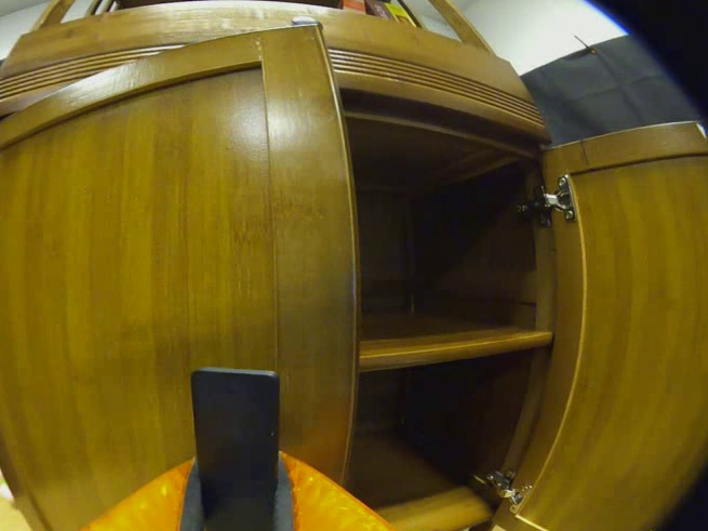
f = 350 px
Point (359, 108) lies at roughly 27.2 centimeters from the camera.
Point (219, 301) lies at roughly 14.4 centimeters from the camera.
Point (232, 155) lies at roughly 15.0 centimeters from the camera.
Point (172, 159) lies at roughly 14.8 centimeters from the camera.
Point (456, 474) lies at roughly 44.1 centimeters from the camera.
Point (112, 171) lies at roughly 14.5 centimeters from the camera.
